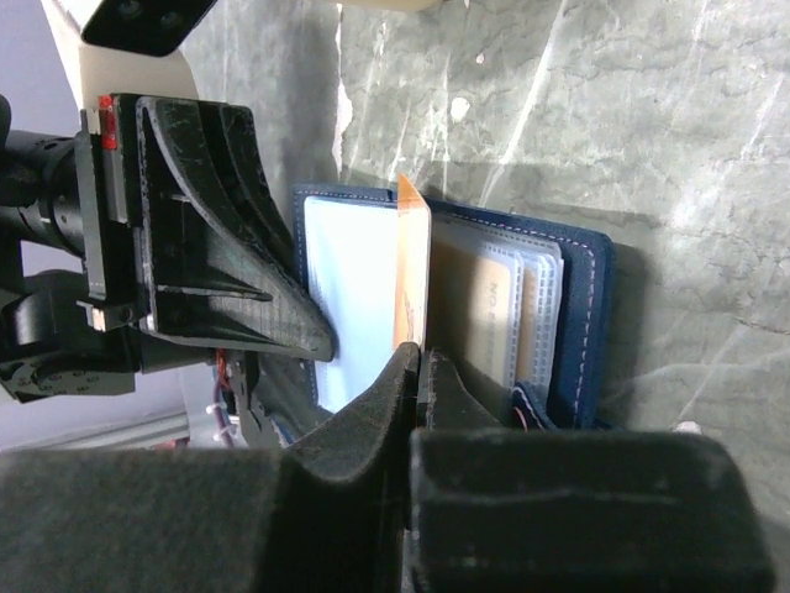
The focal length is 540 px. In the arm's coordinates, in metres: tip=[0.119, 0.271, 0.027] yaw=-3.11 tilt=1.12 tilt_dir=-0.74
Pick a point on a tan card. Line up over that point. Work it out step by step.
Tan card: at (412, 210)
Going straight down, the gripper lands at: (461, 354)
Error right in the image ≈ -0.014 m
Error up in the image ≈ 0.041 m
Image right, in the arm's axes = (cos(yaw), sin(yaw)) = (cos(-3.11), sin(-3.11)) = (-1.000, -0.032)
Image up, in the arm's axes = (-sin(yaw), cos(yaw)) = (0.032, -1.000)
Move = error right · image right + error up · image up = -0.014 · (-1.000, -0.032) + 0.041 · (0.032, -1.000) = (0.015, -0.041) m
New position = tip + move = (0.119, 0.271) + (0.015, -0.041) = (0.134, 0.230) m
Length of the move = √(0.015² + (-0.041)²) = 0.044 m
Lined up already (within 0.02 m)? 0.044 ≥ 0.02, so no
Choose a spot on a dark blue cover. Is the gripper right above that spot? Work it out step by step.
Dark blue cover: at (588, 252)
Going straight down, the gripper lands at: (461, 354)
Error right in the image ≈ 0.044 m
Error up in the image ≈ 0.034 m
Image right, in the arm's axes = (cos(yaw), sin(yaw)) = (cos(-3.11), sin(-3.11)) = (-1.000, -0.032)
Image up, in the arm's axes = (-sin(yaw), cos(yaw)) = (0.032, -1.000)
Move = error right · image right + error up · image up = 0.044 · (-1.000, -0.032) + 0.034 · (0.032, -1.000) = (-0.043, -0.035) m
New position = tip + move = (0.119, 0.271) + (-0.043, -0.035) = (0.076, 0.236) m
Length of the move = √((-0.043)² + (-0.035)²) = 0.055 m
Lined up (within 0.02 m)? 0.055 ≥ 0.02, so no
